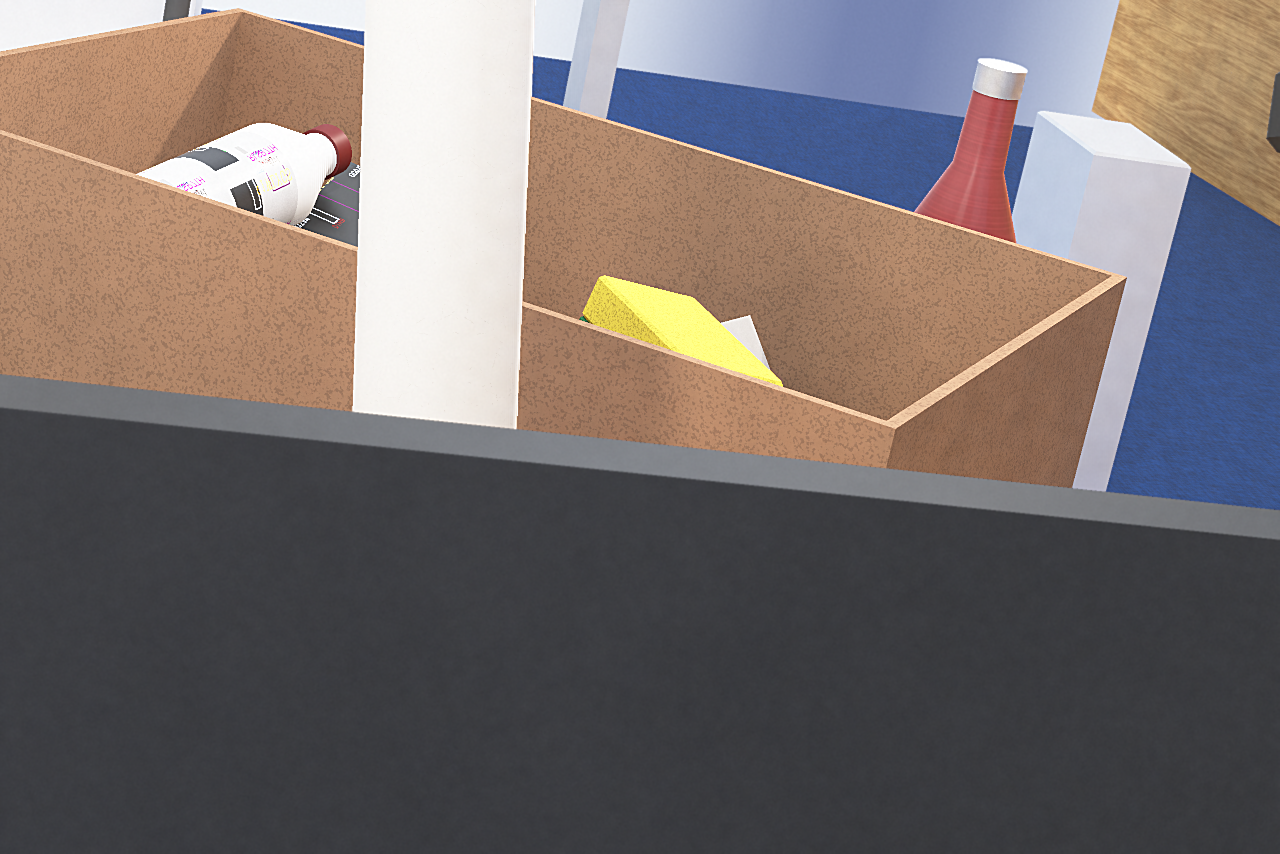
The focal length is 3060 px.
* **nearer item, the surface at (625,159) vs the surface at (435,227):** The surface at (435,227).
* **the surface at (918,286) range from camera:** 180 centimetres.
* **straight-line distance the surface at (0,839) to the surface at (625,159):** 124 centimetres.
